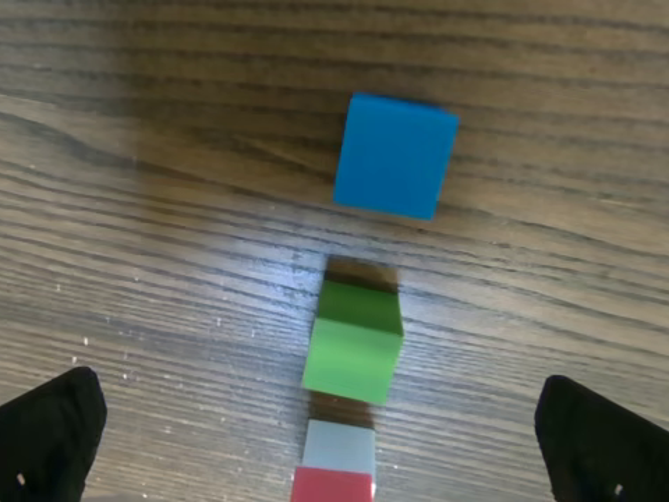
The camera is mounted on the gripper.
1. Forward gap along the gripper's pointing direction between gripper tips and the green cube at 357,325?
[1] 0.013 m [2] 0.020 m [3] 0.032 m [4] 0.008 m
3
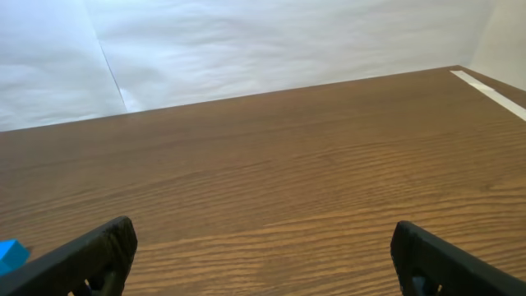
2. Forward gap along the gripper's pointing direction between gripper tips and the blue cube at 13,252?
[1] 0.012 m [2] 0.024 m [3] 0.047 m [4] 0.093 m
4
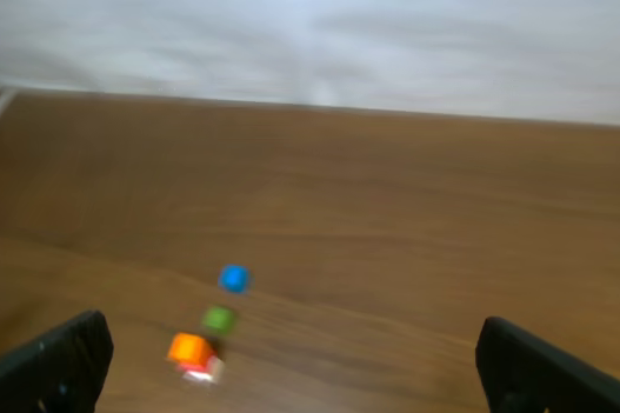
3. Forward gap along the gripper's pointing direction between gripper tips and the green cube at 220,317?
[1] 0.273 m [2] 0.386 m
1
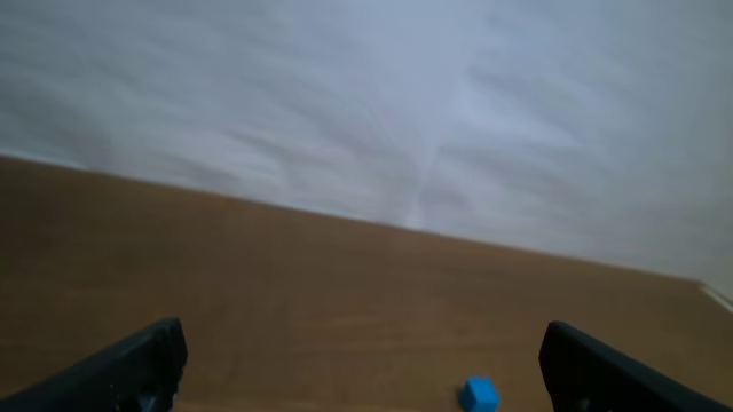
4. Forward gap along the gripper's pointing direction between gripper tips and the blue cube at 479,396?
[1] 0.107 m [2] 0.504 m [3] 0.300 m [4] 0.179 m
4
